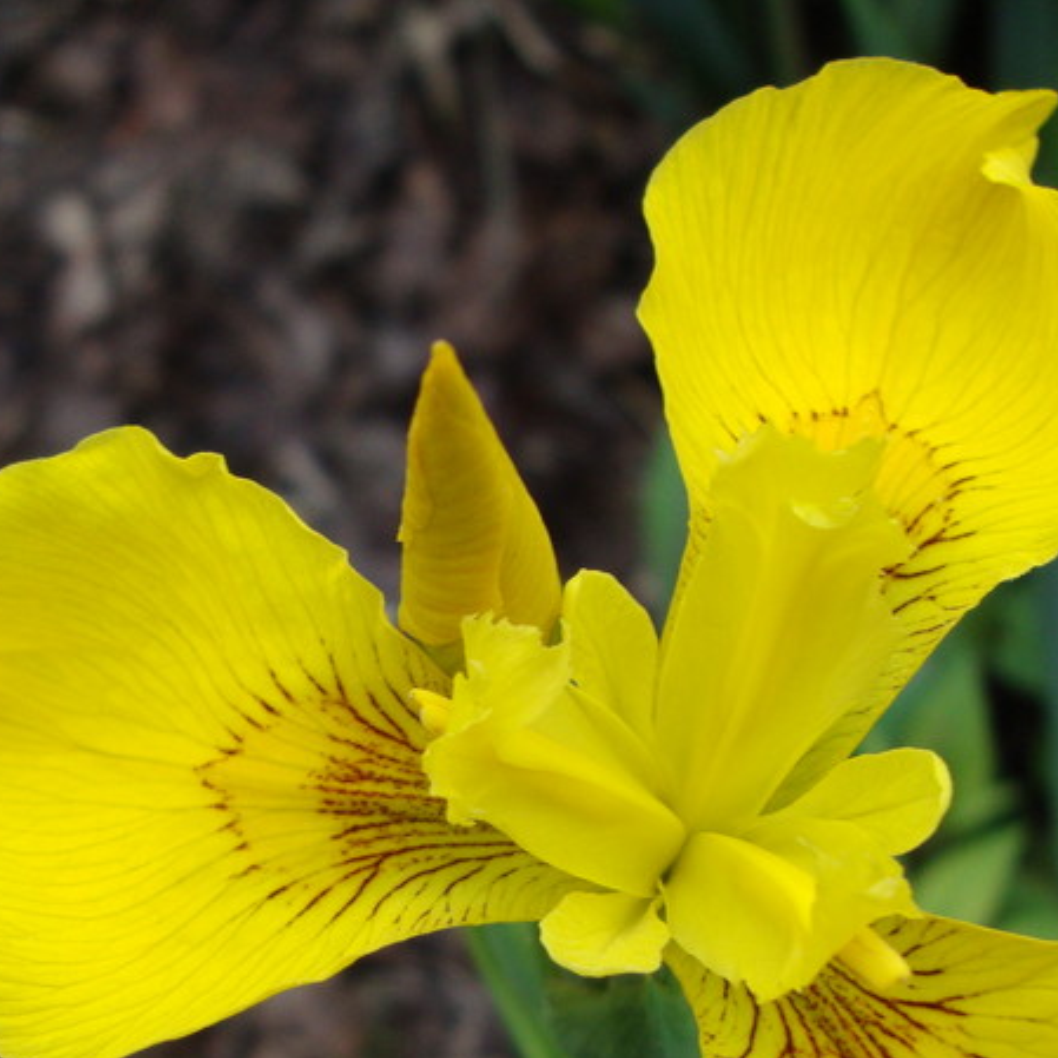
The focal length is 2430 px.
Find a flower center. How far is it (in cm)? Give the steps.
Position in the image: (705, 738)
Edges: (606, 974), (828, 451)
Size in pixels = sqrt((828 - 606)^2 + (974 - 451)^2) = 568 px
True size ≈ 3.8 cm
Depth = focal length * true size / size in pixels = 2430 * 3.8 / 568 = 16.3 cm
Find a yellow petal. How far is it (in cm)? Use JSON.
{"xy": [149, 762], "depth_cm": 16.9}
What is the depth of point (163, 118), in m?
0.316
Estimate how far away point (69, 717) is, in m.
0.168
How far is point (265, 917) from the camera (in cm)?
16.7
